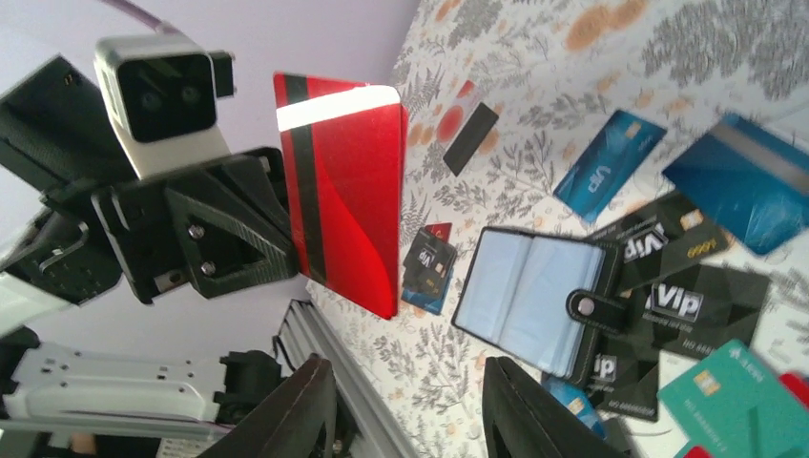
**For the card holder near [529, 269] to come in line with the fixed gripper, does it have to move right?**
No

**If you start at the card holder near [529, 269] and move toward the propped-up red card near [341, 116] in the picture, do you go down or up?**
up

**To bring the card holder near [529, 269] to the propped-up red card near [341, 116], is the motion to the right or to the left in the image?**
left

**What depth direction, closer to the camera or farther from it, takes the blue card near [628, 137] to the propped-up red card near [341, 116]?**
closer

